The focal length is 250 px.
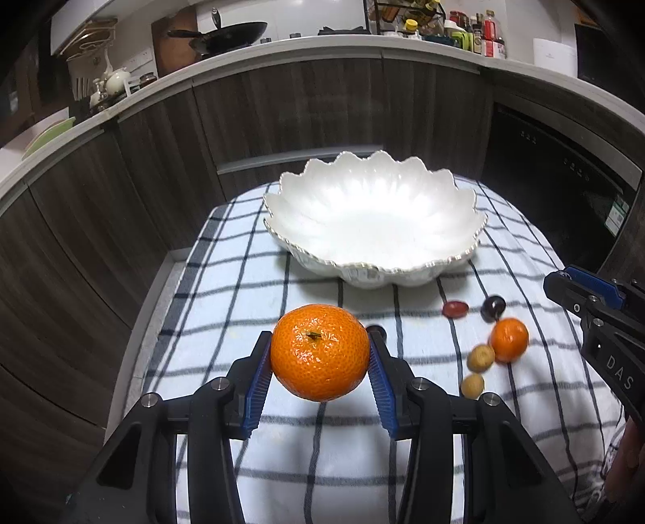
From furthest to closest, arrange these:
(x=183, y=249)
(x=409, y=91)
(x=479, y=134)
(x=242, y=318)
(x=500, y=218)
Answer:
(x=183, y=249) > (x=479, y=134) > (x=409, y=91) > (x=500, y=218) > (x=242, y=318)

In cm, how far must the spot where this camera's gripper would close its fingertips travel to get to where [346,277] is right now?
10.3

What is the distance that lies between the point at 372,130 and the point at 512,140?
472mm

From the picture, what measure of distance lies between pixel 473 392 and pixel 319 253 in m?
0.23

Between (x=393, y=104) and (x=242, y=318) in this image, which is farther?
(x=393, y=104)

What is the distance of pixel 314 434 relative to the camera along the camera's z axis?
0.560 feet

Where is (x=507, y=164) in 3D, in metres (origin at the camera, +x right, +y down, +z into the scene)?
(0.615, -0.358, 0.574)

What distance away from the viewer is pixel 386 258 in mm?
293

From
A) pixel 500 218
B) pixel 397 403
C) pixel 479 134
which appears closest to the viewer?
pixel 397 403

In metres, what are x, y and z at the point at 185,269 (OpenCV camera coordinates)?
(-0.187, -0.007, 0.313)

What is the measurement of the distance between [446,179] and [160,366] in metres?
0.45

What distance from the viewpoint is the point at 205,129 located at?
0.65m

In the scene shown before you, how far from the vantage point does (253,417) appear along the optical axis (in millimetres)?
67

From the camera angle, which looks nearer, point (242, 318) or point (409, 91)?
point (242, 318)

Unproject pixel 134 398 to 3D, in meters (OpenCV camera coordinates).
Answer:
(-0.652, 0.439, 0.612)

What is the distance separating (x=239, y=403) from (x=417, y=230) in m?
0.32

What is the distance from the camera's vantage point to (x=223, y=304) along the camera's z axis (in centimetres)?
27.4

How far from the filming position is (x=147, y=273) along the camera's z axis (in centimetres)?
86.3

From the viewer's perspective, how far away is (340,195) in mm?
389

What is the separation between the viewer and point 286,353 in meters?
0.09

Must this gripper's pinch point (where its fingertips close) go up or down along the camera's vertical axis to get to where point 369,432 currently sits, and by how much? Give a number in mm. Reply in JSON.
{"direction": "down", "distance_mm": 93}

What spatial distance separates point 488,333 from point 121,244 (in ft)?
3.44

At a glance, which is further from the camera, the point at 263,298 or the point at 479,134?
the point at 479,134

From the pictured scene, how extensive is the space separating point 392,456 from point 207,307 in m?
0.25

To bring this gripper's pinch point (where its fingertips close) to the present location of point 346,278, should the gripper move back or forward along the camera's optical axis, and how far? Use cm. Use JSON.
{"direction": "forward", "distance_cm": 10.0}

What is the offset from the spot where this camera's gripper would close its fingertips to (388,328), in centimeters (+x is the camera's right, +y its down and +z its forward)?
(6.9, 1.9, 10.6)

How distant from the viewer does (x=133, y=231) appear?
771 millimetres
